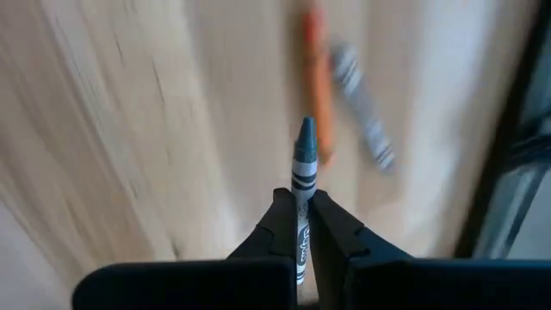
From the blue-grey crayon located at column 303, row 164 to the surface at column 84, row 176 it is 137 mm.
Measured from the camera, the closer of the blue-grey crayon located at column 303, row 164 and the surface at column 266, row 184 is the blue-grey crayon located at column 303, row 164.
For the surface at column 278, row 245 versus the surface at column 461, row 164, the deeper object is the surface at column 461, row 164.
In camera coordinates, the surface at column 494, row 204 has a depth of 208 mm.
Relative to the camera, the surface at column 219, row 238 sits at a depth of 199 mm.
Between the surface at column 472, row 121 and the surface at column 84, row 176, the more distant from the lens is the surface at column 472, row 121.
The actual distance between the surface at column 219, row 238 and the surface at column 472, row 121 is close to 192 mm.
